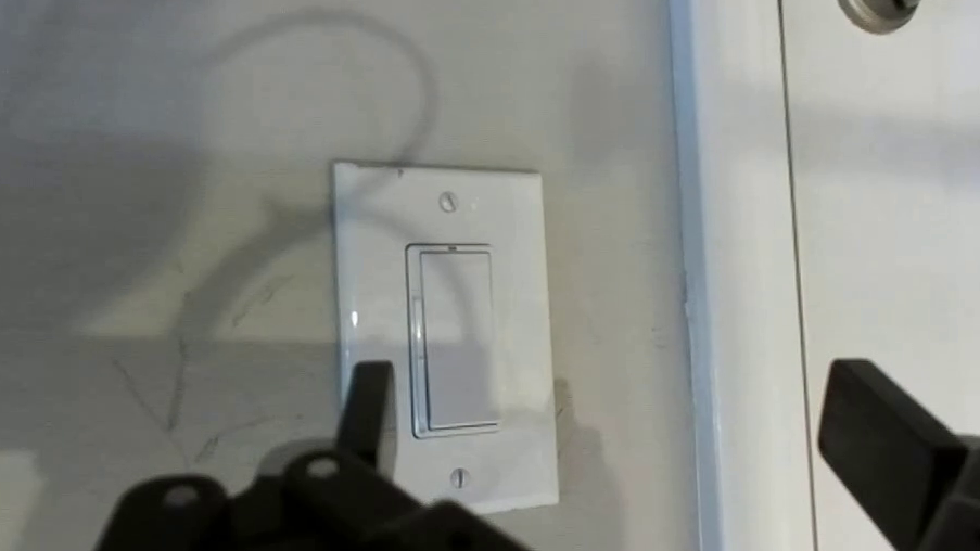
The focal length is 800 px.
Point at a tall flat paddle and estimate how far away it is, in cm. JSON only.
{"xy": [457, 338], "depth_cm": 27.7}
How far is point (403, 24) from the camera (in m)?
0.28
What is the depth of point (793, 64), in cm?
37.2
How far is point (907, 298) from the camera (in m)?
0.39
